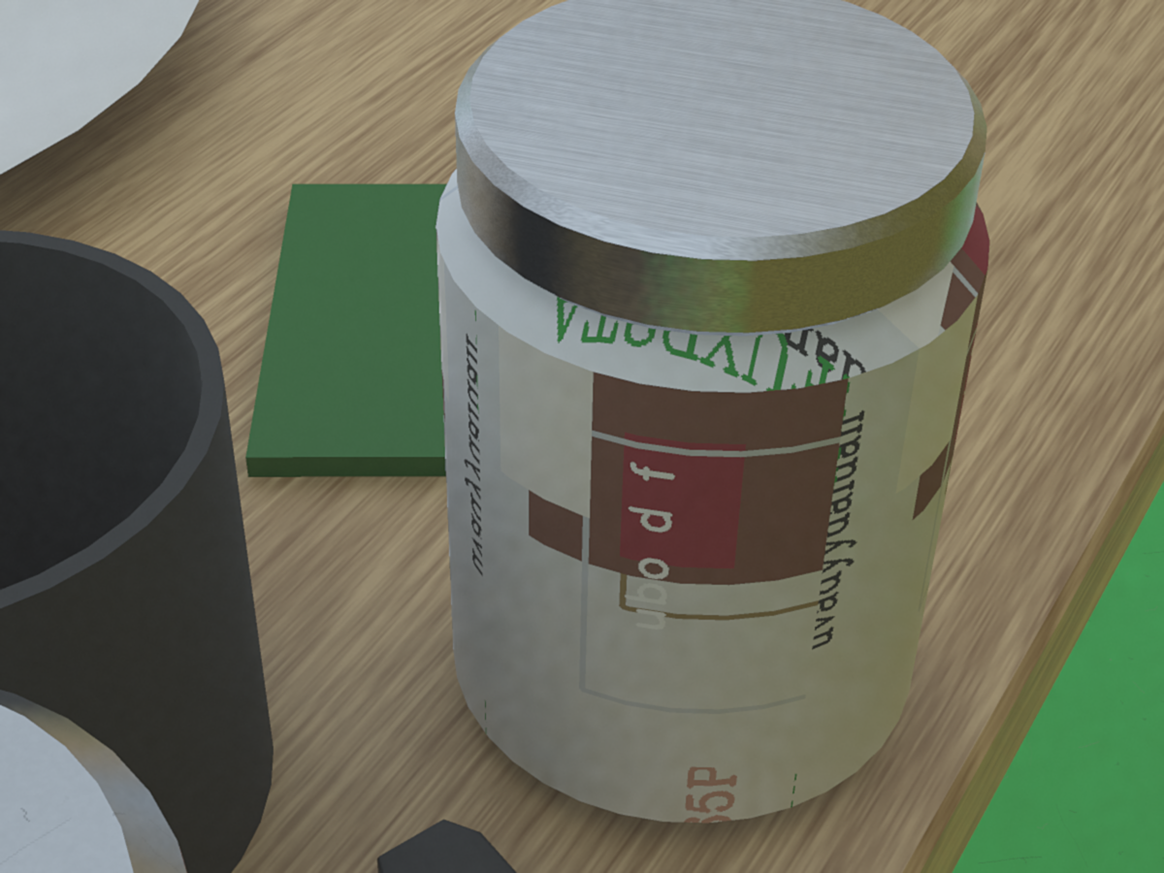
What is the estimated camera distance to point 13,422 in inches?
12.28

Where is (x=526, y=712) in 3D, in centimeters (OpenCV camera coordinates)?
(-0.9, 4.2, 29.4)

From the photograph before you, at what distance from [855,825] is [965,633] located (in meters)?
0.049

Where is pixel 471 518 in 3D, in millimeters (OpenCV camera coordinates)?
(-16, 12, 282)

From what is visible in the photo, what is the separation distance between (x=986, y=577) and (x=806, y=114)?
0.123 m

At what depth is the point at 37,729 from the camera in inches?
6.16

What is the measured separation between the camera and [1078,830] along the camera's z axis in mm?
1149

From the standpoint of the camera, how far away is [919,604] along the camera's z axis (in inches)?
11.59

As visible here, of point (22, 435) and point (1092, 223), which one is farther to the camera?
point (1092, 223)

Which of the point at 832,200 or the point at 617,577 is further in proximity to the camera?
the point at 617,577

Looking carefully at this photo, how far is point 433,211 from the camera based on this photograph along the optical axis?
42.6cm

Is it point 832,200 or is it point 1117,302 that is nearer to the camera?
point 832,200

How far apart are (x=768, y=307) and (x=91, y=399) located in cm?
12.3

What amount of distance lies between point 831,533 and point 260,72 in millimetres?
271

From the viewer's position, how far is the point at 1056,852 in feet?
3.729

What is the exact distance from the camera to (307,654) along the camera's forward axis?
0.330 meters

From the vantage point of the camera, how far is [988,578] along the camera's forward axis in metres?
0.346

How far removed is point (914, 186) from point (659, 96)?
0.038 meters

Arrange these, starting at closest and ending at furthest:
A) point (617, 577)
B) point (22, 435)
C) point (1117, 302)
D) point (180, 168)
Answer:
point (617, 577) < point (22, 435) < point (1117, 302) < point (180, 168)

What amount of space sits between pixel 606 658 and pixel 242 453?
0.394 feet

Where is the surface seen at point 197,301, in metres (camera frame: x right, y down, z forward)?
(-0.082, -0.029, 0.407)

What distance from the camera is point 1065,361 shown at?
396 mm

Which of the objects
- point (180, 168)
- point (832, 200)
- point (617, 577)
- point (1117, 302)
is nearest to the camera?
point (832, 200)
